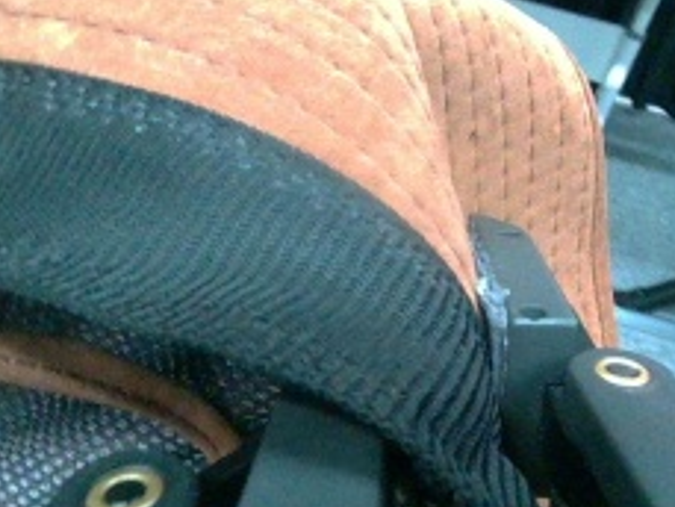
**Question:** How much farther off is pixel [526, 151] than pixel [372, 287] (millimetres)? Digits only.
**Answer:** 87

**Question:** How far does pixel [57, 222] lie from the point of view of this shot (millimetres)? Digits only.
**Answer:** 75

**Question:** Give me the depth of pixel [119, 414]. I need it in millimetres. Digits only.
**Answer:** 88

**Question:** depth of pixel [228, 201]
I need it in millimetres. Digits only.
**Answer:** 76

**Question:** Depth to pixel [508, 355], please. I need it in millimetres. Digits only.
**Answer:** 82

**Question:** I'm checking: pixel [222, 281] further than 150 millimeters from the camera? (yes/no)
**Answer:** No.

**Question:** What is the direct line distance between pixel [222, 281] and pixel [57, 222] (millimetres)? Digits only.
**Answer:** 21

**Question:** Distance, pixel [372, 287] to pixel [526, 151] (millimetres)? Digits only.
**Answer:** 102

